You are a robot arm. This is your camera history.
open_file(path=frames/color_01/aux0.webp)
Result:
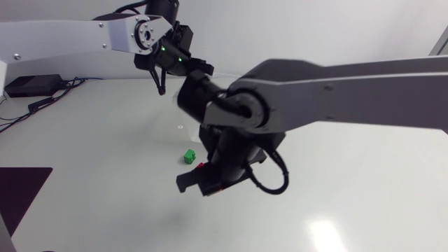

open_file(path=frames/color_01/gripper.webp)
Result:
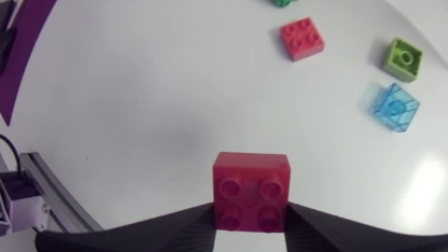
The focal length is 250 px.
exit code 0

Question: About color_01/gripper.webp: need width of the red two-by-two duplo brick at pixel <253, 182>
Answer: 3.0 centimeters

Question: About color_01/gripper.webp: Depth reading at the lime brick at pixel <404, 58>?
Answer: 18.8 centimeters

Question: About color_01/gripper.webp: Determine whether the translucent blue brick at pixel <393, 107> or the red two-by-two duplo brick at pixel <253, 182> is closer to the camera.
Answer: The red two-by-two duplo brick

